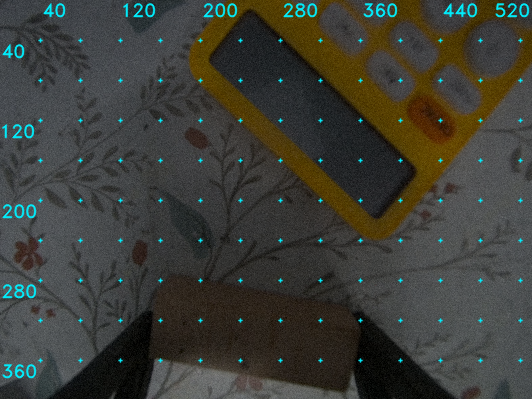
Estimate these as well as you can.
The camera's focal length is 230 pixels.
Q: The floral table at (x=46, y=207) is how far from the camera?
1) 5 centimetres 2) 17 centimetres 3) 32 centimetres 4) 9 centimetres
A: 4)
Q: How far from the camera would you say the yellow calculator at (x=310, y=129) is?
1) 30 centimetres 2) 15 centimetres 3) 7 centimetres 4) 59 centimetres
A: 3)
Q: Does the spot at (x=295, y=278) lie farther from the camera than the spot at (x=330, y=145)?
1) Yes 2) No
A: 1)
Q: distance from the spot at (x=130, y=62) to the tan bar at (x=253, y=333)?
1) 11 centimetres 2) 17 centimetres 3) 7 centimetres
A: 1)
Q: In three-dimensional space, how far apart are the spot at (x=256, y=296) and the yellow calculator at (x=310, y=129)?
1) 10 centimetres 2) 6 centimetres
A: 2)
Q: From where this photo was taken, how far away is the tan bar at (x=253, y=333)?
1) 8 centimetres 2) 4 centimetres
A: 1)
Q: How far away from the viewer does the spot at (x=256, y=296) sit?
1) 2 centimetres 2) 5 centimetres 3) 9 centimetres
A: 3)
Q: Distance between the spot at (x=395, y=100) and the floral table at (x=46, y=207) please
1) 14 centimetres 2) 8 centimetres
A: 1)
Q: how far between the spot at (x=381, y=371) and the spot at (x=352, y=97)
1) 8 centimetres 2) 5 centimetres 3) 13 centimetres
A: 1)
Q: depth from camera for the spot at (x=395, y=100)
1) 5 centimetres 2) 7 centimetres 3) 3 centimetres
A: 2)
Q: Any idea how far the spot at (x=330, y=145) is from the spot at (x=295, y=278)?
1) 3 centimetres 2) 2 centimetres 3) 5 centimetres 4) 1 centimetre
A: 3)
